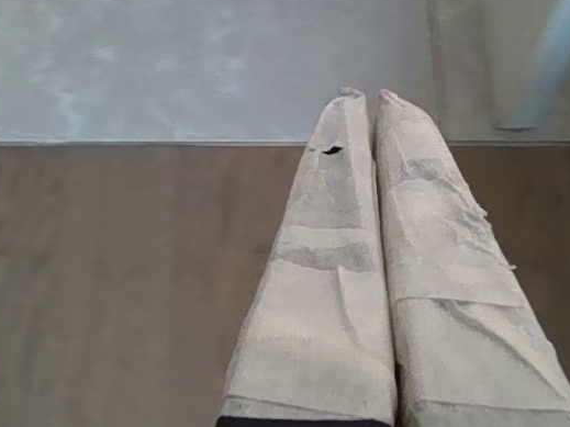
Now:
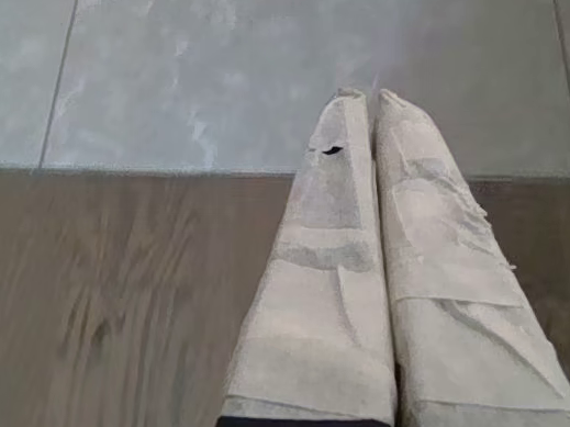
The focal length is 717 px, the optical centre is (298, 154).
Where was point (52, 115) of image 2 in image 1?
out of view
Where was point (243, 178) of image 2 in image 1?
[106, 148]
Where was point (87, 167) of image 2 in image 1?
out of view
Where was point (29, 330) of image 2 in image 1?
out of view
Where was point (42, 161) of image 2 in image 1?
out of view
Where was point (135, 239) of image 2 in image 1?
out of view
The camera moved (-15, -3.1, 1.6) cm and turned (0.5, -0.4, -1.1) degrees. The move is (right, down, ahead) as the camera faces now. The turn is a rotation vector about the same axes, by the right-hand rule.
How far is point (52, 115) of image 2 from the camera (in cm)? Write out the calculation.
Same point in image 1: out of view, so can't triangulate
Estimated depth ≈ 83.1 cm
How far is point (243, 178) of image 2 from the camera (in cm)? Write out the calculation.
Same point in image 1: (106, 148)
Lens distortion: small
Corrected for the turn = (106, 148) rotated by (-0.5, 0.4, 1.1) degrees = (111, 151)
Shift in x = 111 - 243 = -132 px
Pixels from centre = 111 - 298 = -187 px
Depth = (focal length × move right - pixels from centre × move ahead) / shift = (717 × (-15) - (-187) × 1.6) / (-132) = (-10755 - (-299.2)) / (-132) = -10455.8 / (-132) = 79.2 cm
